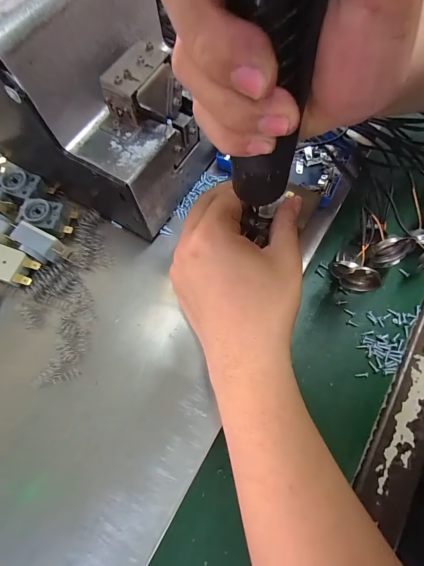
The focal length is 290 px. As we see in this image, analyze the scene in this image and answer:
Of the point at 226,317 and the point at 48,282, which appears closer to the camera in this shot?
the point at 226,317

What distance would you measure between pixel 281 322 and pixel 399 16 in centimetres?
13.5

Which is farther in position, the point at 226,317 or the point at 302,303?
the point at 302,303

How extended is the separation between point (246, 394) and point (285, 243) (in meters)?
0.10

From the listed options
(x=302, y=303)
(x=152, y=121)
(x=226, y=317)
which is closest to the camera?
(x=226, y=317)

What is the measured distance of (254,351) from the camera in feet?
0.55

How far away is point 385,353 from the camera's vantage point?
23.9 centimetres

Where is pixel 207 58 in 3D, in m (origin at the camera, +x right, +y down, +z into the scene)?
(-0.001, -0.071, 0.092)

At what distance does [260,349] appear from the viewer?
0.17 meters

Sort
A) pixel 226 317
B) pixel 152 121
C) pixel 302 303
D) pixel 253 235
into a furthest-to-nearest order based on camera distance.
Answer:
pixel 302 303 → pixel 253 235 → pixel 152 121 → pixel 226 317

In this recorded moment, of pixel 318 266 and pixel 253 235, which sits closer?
pixel 253 235

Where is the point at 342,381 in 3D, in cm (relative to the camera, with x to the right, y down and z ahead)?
(10.5, 8.0, 23.4)

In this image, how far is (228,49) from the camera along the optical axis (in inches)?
3.49

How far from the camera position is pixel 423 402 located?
0.23 meters

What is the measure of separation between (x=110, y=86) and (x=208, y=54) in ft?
0.40

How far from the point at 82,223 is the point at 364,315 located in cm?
26.3

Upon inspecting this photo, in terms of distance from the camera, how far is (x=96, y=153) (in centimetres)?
19.4

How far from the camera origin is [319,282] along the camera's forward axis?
263mm

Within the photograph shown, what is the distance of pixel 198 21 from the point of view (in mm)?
87

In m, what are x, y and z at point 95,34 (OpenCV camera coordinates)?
(-0.070, -0.150, 0.175)

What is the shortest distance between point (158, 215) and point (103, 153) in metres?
0.06

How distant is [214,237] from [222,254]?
0.01 metres

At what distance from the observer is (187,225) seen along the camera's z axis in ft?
0.63
